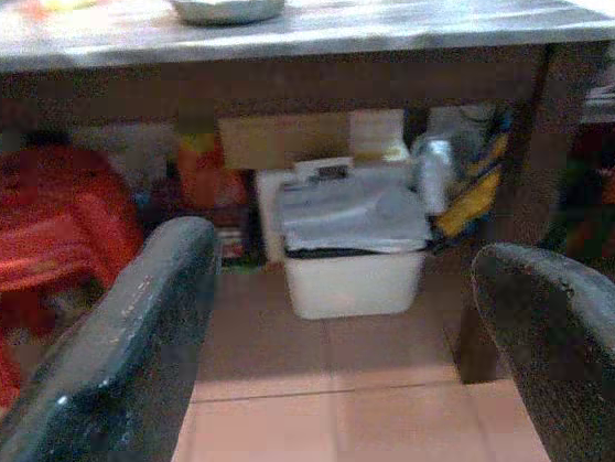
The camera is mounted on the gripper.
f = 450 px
Between pixel x=559, y=103 and pixel x=185, y=395, the one that lies farther from the camera is pixel x=559, y=103.
In the depth comparison of pixel x=539, y=397 and pixel x=373, y=265, the closer one is pixel x=539, y=397.
In this photo, of pixel x=147, y=67 and pixel x=173, y=182, the more distant one is pixel x=173, y=182.
Pixel x=164, y=249 lies at roughly 8.2 cm from the camera.
Straight-line distance, pixel x=539, y=397 to pixel x=559, y=103: 56.1 cm.
